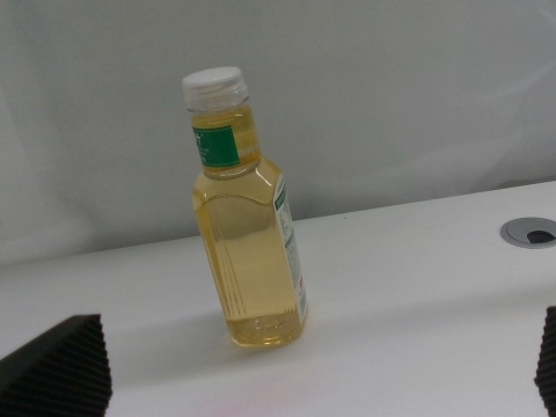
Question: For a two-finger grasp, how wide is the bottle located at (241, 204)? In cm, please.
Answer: approximately 6.0 cm

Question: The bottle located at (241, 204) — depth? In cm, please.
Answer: approximately 33.3 cm

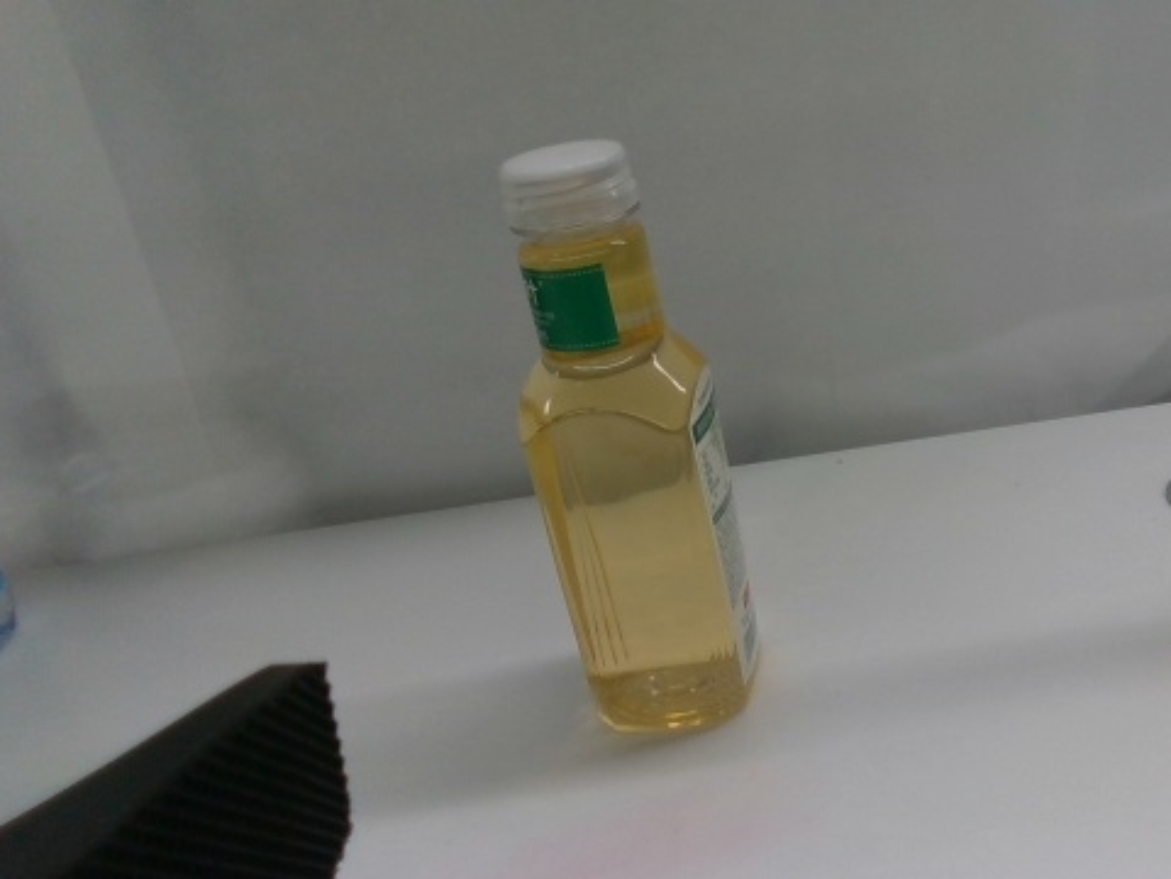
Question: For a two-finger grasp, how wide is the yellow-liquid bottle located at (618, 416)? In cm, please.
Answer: approximately 6.0 cm

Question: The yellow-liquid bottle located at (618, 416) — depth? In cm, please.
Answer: approximately 33.2 cm

